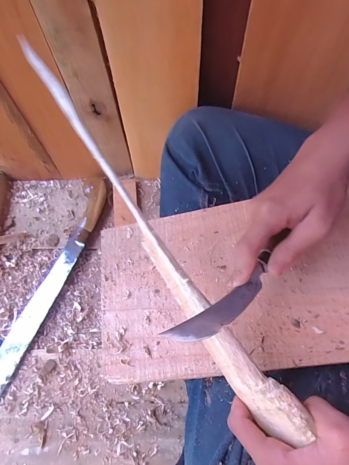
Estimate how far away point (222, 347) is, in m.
0.237
